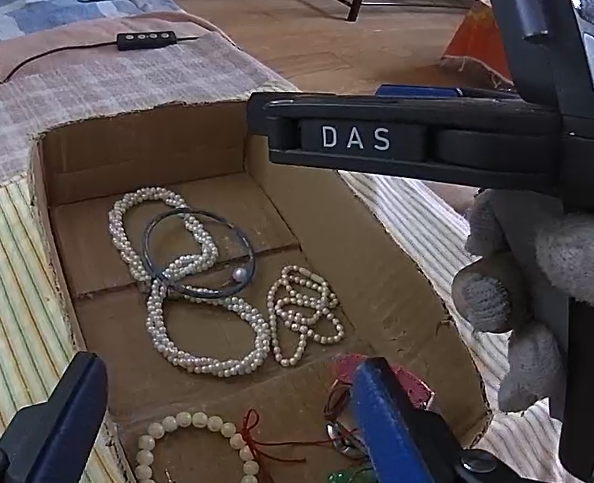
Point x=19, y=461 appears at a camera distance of 6.9 centimetres.
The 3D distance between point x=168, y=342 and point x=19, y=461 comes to 18.1 centimetres.
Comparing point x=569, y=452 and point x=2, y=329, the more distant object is point x=2, y=329.
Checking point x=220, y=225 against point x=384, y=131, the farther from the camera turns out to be point x=220, y=225.
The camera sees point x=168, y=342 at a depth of 24.8 centimetres.
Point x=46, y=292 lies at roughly 25.6 centimetres from the camera.
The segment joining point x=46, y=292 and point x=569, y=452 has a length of 27.4 centimetres.
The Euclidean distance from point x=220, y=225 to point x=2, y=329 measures 15.5 centimetres.
